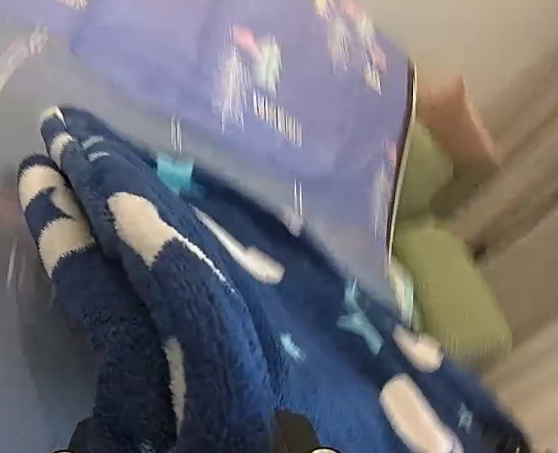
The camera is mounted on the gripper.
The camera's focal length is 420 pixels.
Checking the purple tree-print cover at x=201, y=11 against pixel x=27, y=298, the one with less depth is pixel x=27, y=298.
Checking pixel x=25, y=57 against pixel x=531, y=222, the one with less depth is pixel x=25, y=57.
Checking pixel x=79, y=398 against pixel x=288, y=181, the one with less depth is pixel x=79, y=398.
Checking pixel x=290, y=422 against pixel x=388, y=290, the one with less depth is pixel x=290, y=422.
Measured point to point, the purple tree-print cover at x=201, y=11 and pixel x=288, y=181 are 44.1 centimetres apart.
